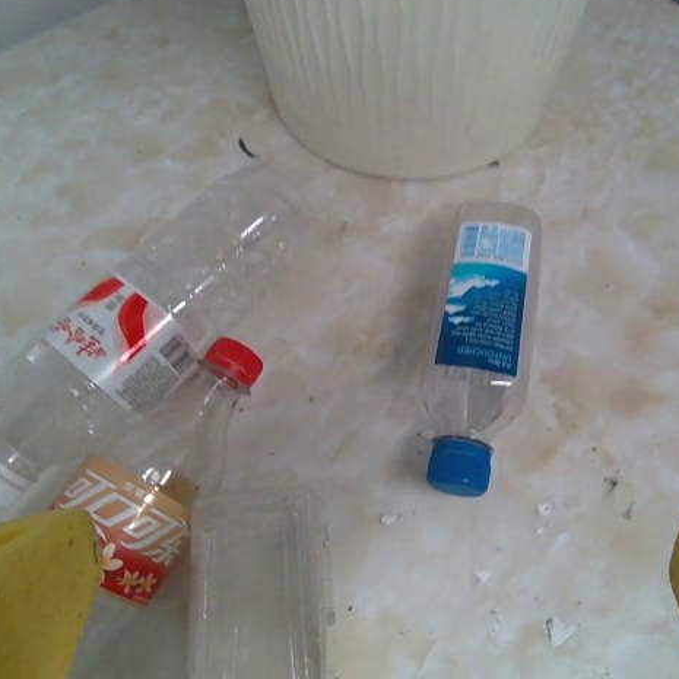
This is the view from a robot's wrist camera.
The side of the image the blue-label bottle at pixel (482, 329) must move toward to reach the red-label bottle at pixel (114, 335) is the left.
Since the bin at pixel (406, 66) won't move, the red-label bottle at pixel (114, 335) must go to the right in the image to meet it.
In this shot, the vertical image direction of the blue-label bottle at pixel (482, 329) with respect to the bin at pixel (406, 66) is down.
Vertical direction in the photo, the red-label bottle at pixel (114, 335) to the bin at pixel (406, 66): up.
